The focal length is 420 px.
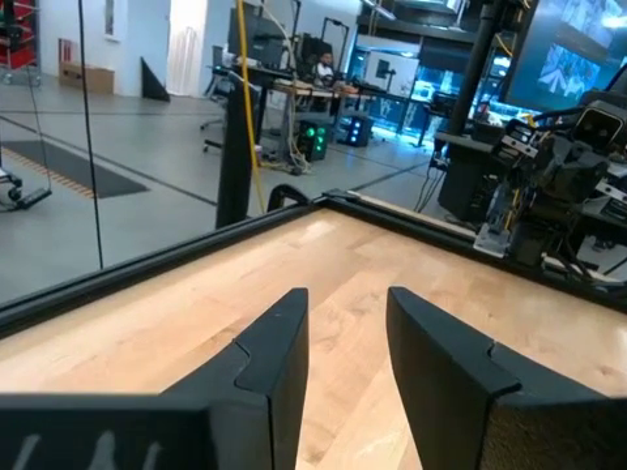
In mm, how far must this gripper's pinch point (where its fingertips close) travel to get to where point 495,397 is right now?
55

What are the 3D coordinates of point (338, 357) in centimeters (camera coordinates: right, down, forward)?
(2.4, 11.7, 40.6)

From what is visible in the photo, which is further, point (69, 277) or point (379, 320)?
point (69, 277)

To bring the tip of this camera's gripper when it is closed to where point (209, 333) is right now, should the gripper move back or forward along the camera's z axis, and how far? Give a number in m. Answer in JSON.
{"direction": "forward", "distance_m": 0.288}

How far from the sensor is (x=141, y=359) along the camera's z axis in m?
0.346

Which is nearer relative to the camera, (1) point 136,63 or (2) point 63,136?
(2) point 63,136

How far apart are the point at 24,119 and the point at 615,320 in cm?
519.1

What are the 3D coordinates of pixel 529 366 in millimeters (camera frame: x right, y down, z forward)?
(34, 21, 66)

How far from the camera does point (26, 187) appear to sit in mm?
2818

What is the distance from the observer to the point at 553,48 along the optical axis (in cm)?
110.4

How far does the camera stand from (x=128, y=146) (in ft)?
14.044

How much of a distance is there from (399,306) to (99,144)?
469.2cm

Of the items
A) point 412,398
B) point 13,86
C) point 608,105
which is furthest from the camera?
point 13,86

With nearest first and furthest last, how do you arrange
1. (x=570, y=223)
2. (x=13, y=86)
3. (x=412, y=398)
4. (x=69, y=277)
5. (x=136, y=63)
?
1. (x=412, y=398)
2. (x=570, y=223)
3. (x=69, y=277)
4. (x=13, y=86)
5. (x=136, y=63)

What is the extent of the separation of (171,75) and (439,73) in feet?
12.981

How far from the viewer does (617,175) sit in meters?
0.523

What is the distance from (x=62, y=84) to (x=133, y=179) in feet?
11.815

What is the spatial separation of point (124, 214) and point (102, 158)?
4.324 feet

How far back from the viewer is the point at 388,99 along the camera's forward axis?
230.23 inches

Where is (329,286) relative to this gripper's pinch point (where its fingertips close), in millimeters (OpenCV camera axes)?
(12, 45, 427)

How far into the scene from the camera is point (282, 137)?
5.035 meters

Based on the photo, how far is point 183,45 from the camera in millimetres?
6335

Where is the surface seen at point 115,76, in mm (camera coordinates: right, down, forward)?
(-2926, -2345, 6190)

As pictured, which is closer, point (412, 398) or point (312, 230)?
point (412, 398)

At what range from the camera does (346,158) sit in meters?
5.779

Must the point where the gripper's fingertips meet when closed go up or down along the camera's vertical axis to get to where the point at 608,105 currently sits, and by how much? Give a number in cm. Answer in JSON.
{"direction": "up", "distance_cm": 18.8}

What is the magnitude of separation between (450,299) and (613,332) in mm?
235
